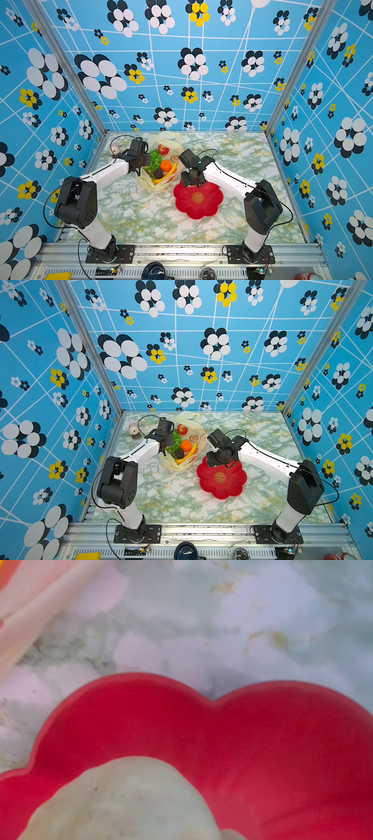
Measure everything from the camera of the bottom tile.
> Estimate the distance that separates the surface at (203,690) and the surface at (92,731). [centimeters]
The vector from the surface at (203,690) to the surface at (92,731) has a length of 7.1 centimetres.
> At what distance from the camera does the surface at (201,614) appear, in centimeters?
Measured from the camera, the surface at (201,614) is 19.2 centimetres away.
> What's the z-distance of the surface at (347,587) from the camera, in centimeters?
The surface at (347,587) sits 20.1 centimetres from the camera.
